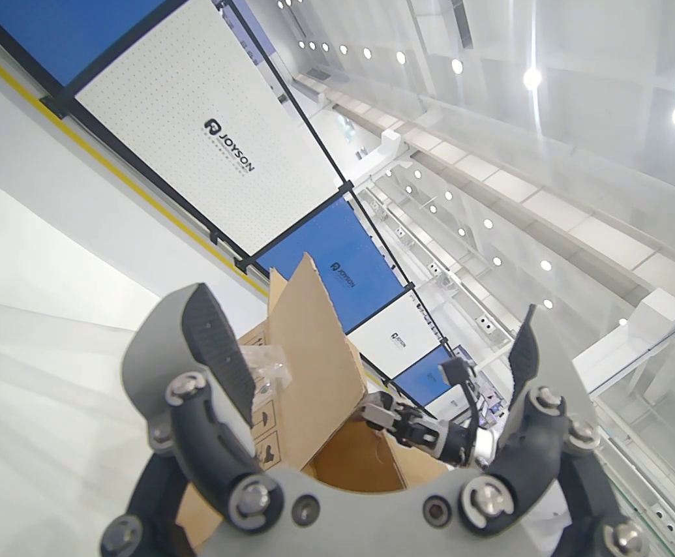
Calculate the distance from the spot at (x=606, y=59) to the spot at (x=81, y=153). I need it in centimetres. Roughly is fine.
Around 626 cm.
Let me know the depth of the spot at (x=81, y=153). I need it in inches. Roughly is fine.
Close to 70 in.
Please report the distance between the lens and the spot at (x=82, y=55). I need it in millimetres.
I'd estimate 1731 mm.
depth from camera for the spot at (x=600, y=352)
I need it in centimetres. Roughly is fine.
I'd estimate 485 cm.
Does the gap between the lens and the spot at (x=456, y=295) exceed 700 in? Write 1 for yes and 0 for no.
0
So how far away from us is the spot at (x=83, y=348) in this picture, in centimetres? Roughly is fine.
38 cm or so.
